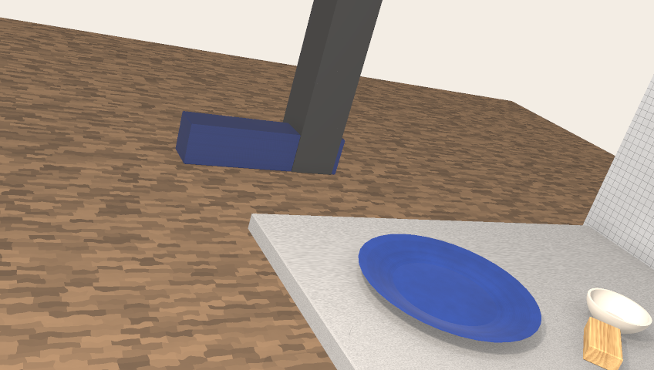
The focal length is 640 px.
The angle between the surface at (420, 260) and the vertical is 76 deg.
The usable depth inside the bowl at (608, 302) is 1.1 inches.
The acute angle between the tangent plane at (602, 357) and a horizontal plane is 90 deg.
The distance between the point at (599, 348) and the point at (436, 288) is 8.9 inches.
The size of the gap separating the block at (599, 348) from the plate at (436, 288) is 2.6 inches.
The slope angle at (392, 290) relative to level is 17 deg.
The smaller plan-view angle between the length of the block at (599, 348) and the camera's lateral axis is 67 deg.
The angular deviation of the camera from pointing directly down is 69 deg.
